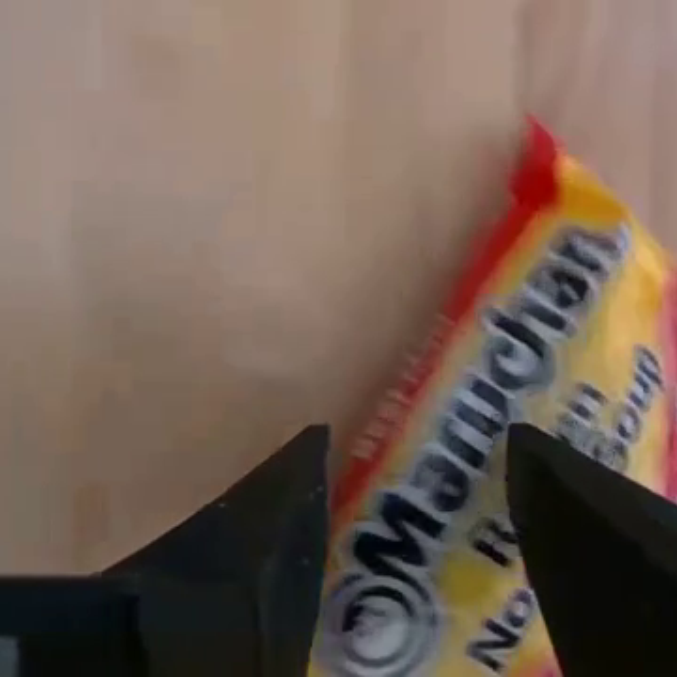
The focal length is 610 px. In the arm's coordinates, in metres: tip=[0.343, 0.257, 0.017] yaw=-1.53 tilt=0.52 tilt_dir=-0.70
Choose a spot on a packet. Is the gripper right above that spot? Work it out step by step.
Packet: at (542, 358)
Spot straight below the gripper: (423, 444)
Error right in the picture ~ 0.023 m
Error up in the picture ~ 0.015 m
Picture right, in the arm's axes = (cos(yaw), sin(yaw)) = (cos(-1.53), sin(-1.53)) = (0.041, -0.999)
Picture up, in the arm's axes = (-sin(yaw), cos(yaw)) = (0.999, 0.041)
Move = error right * picture right + error up * picture up = 0.023 * (0.041, -0.999) + 0.015 * (0.999, 0.041) = (0.016, -0.022) m
New position = tip + move = (0.343, 0.257) + (0.016, -0.022) = (0.359, 0.235) m
Distance to move = sqrt(0.016**2 + (-0.022)**2) = 0.027 m
Lined up (within 0.02 m)? 0.027 >= 0.02, so no
